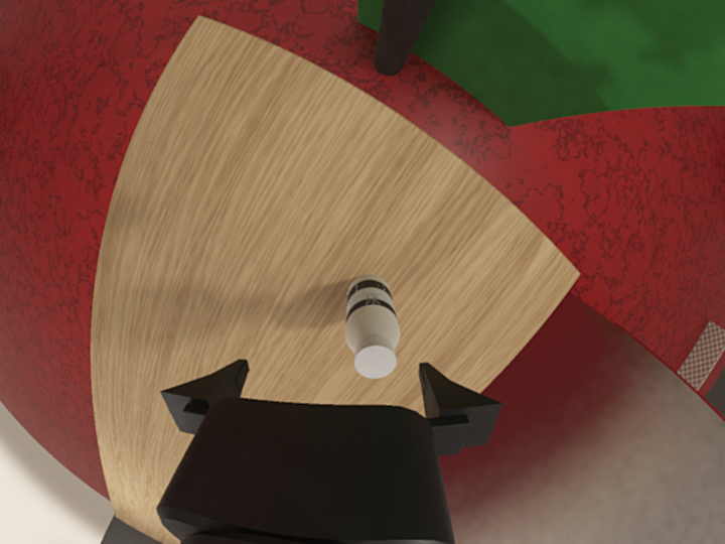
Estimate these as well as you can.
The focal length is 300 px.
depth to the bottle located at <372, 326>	221mm
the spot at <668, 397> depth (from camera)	273mm
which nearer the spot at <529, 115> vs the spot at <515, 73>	the spot at <515, 73>
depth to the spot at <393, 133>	262mm
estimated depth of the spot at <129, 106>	717mm
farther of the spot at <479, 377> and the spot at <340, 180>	the spot at <479, 377>
